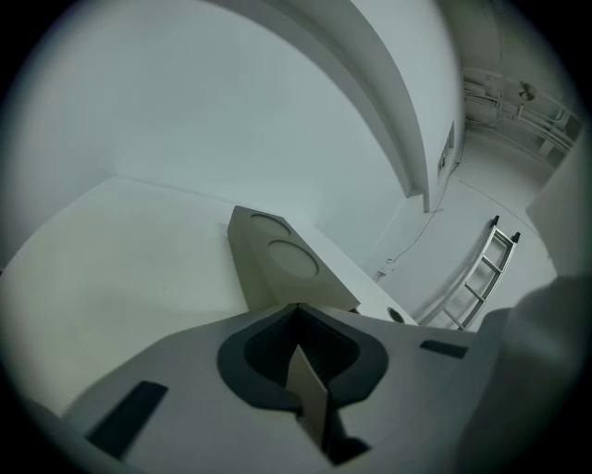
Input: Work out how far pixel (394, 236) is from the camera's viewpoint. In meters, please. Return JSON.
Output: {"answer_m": 1.422}
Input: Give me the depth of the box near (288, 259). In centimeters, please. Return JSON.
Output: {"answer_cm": 19.1}
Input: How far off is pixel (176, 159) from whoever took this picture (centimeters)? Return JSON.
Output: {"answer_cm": 29.1}
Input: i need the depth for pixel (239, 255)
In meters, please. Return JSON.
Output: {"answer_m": 0.199}
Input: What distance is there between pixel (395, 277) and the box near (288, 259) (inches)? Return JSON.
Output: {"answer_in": 81.2}
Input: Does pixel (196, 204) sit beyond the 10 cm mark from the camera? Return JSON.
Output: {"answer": true}
